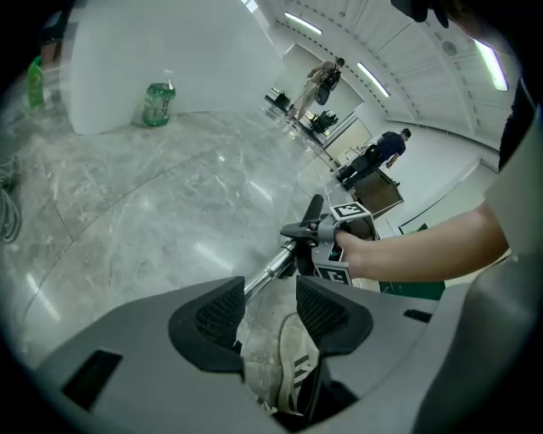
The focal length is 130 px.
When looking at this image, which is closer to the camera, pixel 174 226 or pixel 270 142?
pixel 174 226

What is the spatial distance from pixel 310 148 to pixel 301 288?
97.07 inches

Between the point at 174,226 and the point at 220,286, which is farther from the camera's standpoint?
the point at 174,226

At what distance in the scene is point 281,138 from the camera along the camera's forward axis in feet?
3.873

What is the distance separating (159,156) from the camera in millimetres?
291

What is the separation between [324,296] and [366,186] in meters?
2.792

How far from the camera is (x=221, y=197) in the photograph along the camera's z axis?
0.366m

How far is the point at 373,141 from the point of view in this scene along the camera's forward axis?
3340 mm

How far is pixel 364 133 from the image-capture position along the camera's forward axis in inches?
134.85

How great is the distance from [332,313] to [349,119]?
548.7 cm

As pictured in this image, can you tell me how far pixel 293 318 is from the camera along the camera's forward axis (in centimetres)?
29.7

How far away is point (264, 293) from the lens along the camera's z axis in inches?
11.61

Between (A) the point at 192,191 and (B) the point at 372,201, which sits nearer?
(A) the point at 192,191

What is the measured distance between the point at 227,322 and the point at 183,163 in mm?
430

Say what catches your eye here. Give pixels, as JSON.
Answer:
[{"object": "pale shoe", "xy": [284, 364]}]

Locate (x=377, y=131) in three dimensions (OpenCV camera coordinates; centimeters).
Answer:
(380.5, -293.5, 327.3)

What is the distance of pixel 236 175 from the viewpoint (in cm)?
45.9

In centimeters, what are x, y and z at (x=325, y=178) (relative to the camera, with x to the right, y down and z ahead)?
(65.8, -43.3, 144.0)
